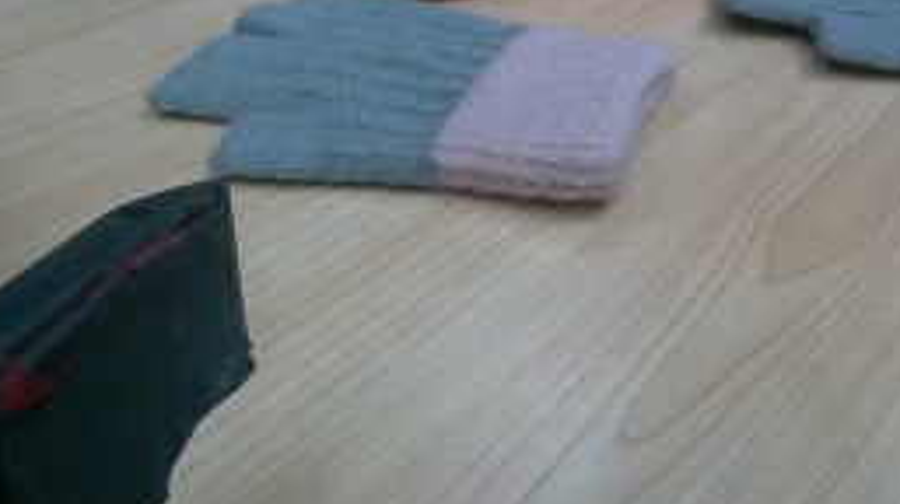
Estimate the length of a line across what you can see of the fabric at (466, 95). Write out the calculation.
Actual size ≈ 15.6 cm
Edges: (171, 76), (653, 108)
Size in the image = √((653 − 171)² + (108 − 76)²) = 483 px
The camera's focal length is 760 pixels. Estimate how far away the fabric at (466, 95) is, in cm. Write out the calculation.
Depth = focal length × actual size ÷ size in the image = 760 × 15.6 ÷ 483 = 24.5 cm
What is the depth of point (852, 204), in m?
0.208
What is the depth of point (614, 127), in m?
0.209
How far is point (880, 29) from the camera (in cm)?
27.0
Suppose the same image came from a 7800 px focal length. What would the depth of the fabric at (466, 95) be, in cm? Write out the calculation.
Depth = focal length × actual size ÷ size in the image = 7800 × 15.6 ÷ 483 = 251.9 cm
